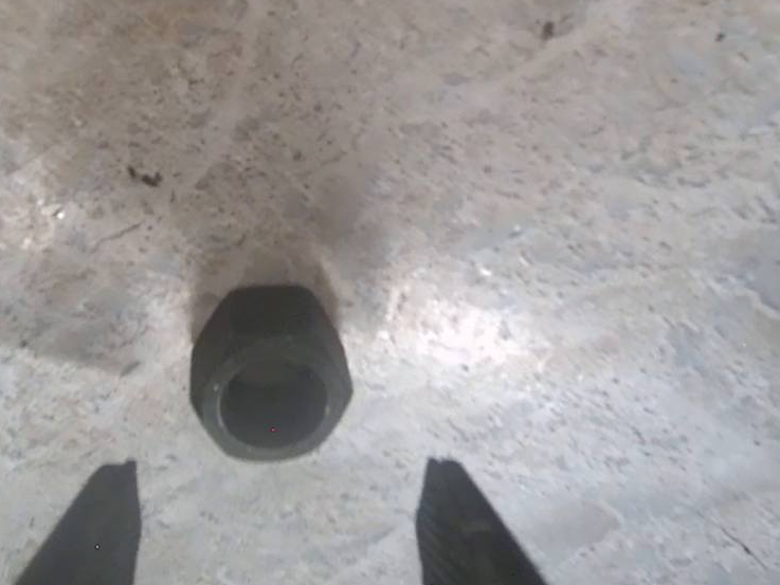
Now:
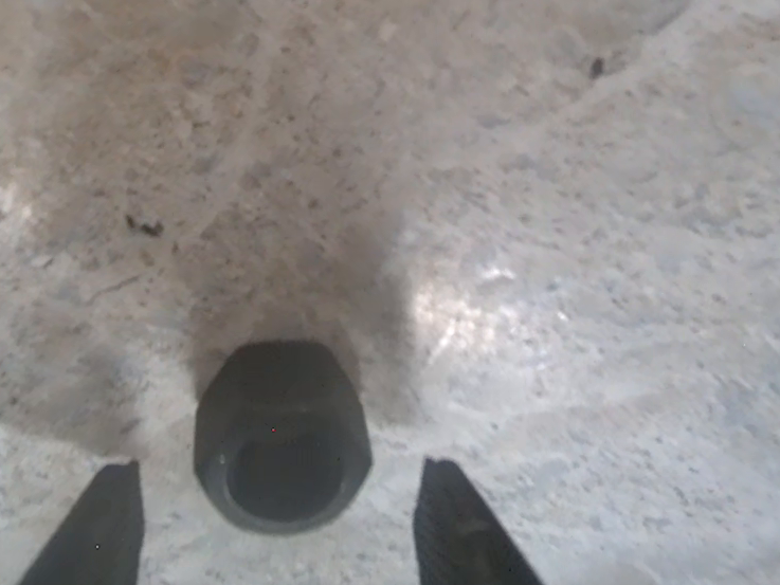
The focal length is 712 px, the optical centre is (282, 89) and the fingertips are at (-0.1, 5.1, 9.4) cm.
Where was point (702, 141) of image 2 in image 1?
[643, 97]
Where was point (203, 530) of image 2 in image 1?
[198, 471]
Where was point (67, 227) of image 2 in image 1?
[74, 178]
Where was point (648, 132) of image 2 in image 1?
[595, 89]
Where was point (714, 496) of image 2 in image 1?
[669, 436]
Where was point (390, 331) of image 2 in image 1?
[367, 276]
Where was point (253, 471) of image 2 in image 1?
[243, 402]
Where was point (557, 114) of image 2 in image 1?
[513, 73]
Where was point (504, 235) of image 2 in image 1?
[469, 185]
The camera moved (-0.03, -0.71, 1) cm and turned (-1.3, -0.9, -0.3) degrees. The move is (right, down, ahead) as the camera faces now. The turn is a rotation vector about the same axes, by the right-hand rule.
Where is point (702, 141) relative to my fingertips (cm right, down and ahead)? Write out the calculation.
Match in image 1: (643, 97)
Lens distortion: small
Without the rotation = (643, 97) rotated by (1.3, 0.9, 0.3) degrees = (657, 83)
Parallax in y = 83 - 141 = -58 px
Pixels from centre = 83 - 89 = -6 px
Depth = (focal length * move down - pixels from centre * move ahead) / parallax = (712 * (-0.71) - (-6) * 1) / (-58) = (-505.52 - (-6)) / (-58) = -499.52 / (-58) = 8.6 cm
Right of the camera = (x - centre x) * depth / focal length = (702 - 282) * 8.6 / 712 = 5.1 cm
Down from the camera = (y - centre y) * depth / focal length = (141 - 89) * 8.6 / 712 = 0.6 cm
From the fingertips = (right, down, depth) - fingertips = (5.1, 0.6, 8.6) - (-0.1, 5.1, 9.4) = (5.2, -4.5, -0.8) cm
Between the fingers? no
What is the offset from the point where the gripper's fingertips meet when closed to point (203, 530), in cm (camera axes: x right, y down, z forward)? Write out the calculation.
Match in image 1: (198, 471)
Lens distortion: small
Without the rotation = (198, 471) rotated by (1.3, 0.9, 0.3) degrees = (208, 449)
Parallax in y = 449 - 530 = -81 px
Pixels from centre = 449 - 89 = 360 px
Depth = (focal length * move down - pixels from centre * move ahead) / parallax = (712 * (-0.71) - 360 * 1) / (-81) = (-505.52 - 360) / (-81) = -865.52 / (-81) = 10.7 cm
Right of the camera ≈ -1.2 cm
Down from the camera ≈ 6.2 cm
From the fingertips = (right, down, depth) - fingertips = (-1.2, 6.2, 10.7) - (-0.1, 5.1, 9.4) = (-1.1, 1.1, 1.3) cm
Between the fingers? maybe
